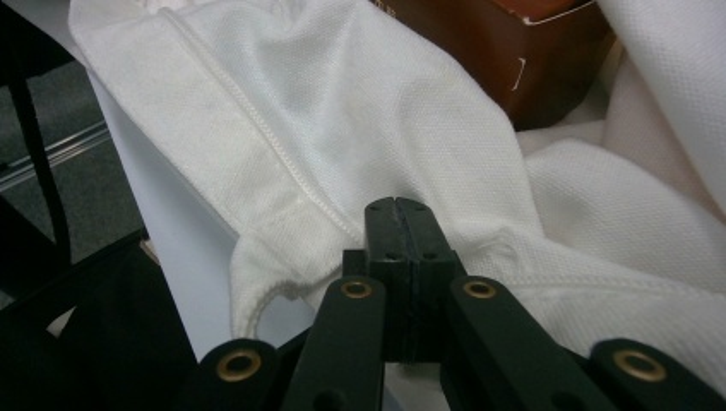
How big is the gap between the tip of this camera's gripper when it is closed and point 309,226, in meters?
0.03

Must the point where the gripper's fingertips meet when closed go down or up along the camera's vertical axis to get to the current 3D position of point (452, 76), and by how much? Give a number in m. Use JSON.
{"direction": "up", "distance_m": 0.045}

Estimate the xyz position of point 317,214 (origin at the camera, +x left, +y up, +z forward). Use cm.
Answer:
(1.4, -0.3, 11.4)

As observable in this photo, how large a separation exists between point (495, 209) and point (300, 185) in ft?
0.20

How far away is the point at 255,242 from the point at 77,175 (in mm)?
1195

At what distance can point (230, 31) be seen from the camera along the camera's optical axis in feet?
0.55

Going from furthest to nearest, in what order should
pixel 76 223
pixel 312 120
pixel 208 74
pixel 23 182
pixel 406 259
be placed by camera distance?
pixel 23 182 > pixel 76 223 > pixel 208 74 > pixel 312 120 > pixel 406 259

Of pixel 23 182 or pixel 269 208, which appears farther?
pixel 23 182

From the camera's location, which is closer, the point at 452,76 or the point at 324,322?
the point at 324,322

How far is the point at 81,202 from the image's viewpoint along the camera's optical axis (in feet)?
3.19

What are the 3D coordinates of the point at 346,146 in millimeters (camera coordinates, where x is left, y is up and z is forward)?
(5, 20, 124)

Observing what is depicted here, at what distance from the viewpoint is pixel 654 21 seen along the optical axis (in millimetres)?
99

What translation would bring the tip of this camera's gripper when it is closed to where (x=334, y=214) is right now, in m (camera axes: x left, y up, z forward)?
(0.017, 0.004, 0.001)

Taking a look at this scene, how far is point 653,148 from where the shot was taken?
0.315 ft

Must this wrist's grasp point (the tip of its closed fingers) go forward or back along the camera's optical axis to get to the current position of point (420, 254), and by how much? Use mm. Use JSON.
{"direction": "back", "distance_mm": 33}

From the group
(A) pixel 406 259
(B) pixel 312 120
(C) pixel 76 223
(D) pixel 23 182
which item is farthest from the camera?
(D) pixel 23 182

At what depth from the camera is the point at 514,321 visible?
61mm

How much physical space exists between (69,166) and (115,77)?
3.728 feet

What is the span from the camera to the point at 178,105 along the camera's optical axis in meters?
0.15

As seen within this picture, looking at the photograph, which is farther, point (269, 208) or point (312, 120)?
point (312, 120)

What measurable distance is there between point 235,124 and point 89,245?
988mm

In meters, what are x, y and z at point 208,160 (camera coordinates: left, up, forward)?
(0.054, 0.016, 0.129)

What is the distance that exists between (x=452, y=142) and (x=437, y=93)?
16 mm

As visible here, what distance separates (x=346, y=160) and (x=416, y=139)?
2.6cm

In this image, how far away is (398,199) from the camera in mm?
106

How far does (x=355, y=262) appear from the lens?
89mm

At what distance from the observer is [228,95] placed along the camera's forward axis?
15.2 cm
